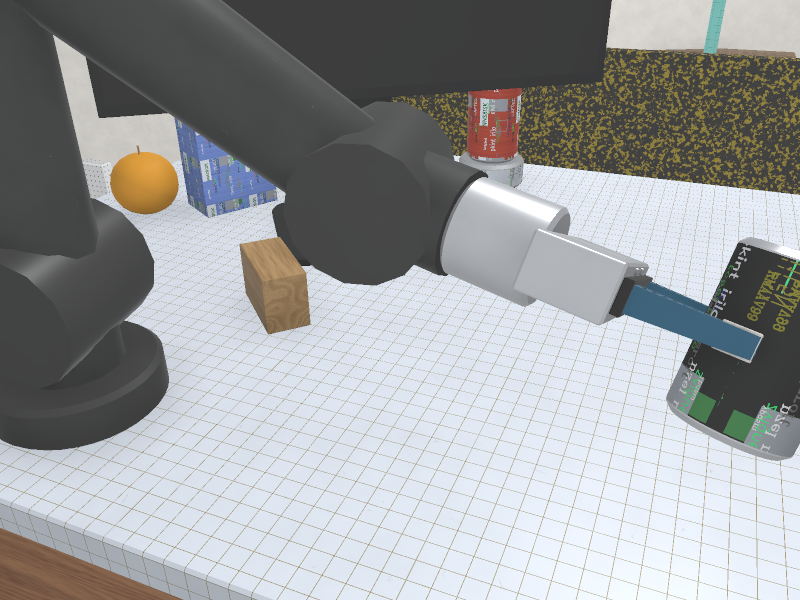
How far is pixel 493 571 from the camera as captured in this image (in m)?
0.408

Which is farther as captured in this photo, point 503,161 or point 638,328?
point 503,161

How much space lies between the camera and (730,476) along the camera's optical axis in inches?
18.58

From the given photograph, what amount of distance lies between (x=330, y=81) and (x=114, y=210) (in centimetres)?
30.4

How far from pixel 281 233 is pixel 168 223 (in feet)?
0.508

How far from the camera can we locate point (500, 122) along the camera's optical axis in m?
0.899

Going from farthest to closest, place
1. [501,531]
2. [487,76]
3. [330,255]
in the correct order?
[487,76] > [330,255] > [501,531]

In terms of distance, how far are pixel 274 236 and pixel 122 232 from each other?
1.003ft

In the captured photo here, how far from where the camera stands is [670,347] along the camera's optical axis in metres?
0.608

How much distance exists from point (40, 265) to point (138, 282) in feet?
0.278

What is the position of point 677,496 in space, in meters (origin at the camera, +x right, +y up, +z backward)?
(0.176, -0.124, -0.457)

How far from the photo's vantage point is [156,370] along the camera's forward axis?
0.536 metres

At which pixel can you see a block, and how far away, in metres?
(275,285), 0.616 metres

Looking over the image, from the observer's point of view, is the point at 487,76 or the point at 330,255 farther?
the point at 487,76

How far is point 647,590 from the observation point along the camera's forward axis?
0.395 metres

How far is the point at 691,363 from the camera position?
1.365 feet

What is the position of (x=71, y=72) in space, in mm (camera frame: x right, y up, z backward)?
(-1336, 925, -2937)

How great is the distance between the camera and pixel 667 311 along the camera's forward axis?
38.5 centimetres
